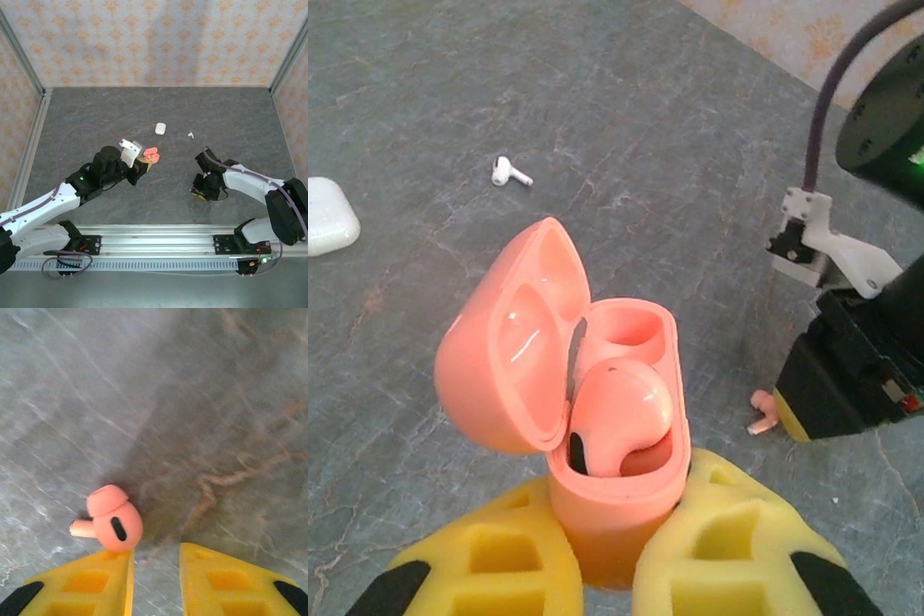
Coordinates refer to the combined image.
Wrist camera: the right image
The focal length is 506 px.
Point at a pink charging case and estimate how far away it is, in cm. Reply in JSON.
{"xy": [613, 505], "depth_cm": 6.7}
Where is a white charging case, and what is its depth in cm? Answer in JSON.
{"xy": [313, 215], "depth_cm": 31.8}
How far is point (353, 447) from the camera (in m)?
0.262
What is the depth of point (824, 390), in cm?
26.6
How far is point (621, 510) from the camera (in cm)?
6.8
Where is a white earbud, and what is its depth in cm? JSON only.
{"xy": [510, 171], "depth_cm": 39.5}
